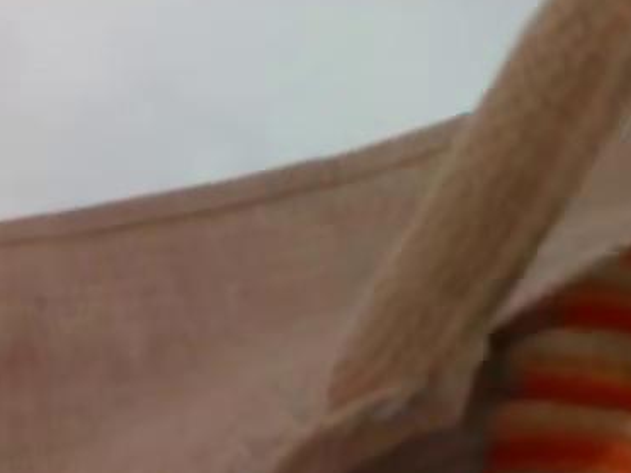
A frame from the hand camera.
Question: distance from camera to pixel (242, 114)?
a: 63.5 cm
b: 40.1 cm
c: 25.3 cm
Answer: b

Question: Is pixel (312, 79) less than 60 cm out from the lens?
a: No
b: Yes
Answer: b

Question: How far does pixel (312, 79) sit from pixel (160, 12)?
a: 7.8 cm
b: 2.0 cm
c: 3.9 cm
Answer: a

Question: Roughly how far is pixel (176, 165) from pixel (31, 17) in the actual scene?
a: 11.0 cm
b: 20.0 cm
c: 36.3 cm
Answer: a

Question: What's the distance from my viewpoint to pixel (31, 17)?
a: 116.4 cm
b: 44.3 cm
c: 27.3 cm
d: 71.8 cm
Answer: b

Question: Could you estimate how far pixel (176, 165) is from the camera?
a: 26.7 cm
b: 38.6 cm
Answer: b

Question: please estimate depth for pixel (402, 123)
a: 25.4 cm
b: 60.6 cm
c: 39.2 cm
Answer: c

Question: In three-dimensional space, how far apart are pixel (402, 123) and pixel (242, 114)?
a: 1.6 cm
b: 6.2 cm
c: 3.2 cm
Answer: b

